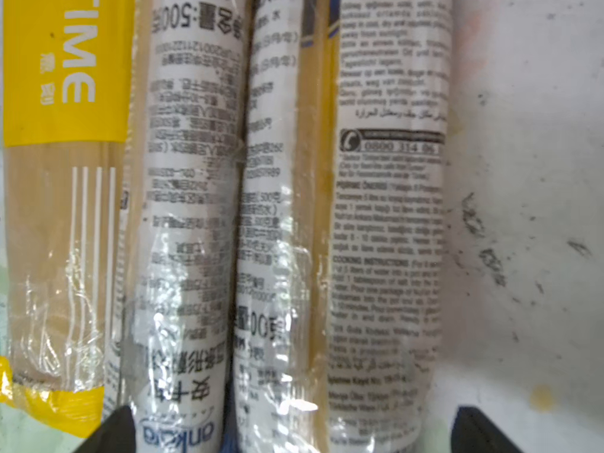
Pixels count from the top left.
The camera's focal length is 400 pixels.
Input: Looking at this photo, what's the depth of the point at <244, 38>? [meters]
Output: approx. 0.137 m
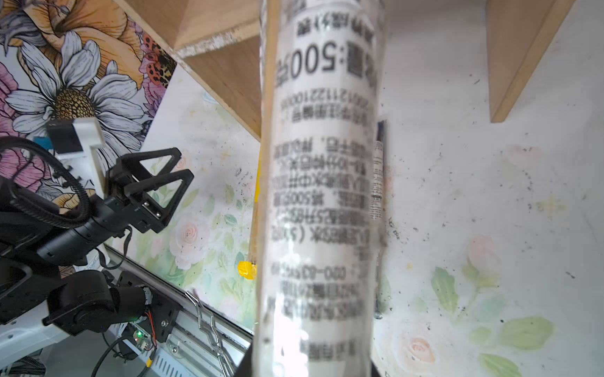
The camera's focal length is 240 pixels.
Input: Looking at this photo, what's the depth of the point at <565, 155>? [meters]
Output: approx. 0.285 m
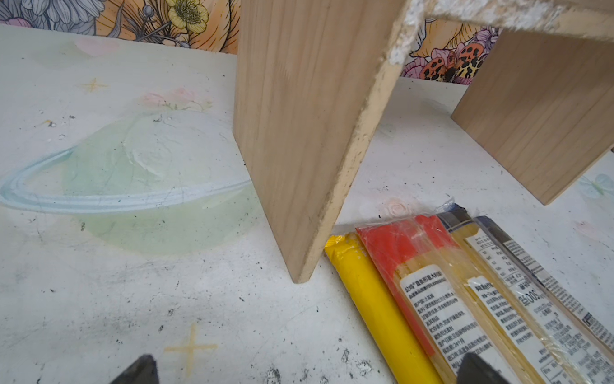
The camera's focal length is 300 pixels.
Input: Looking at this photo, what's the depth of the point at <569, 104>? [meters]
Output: approx. 0.383 m
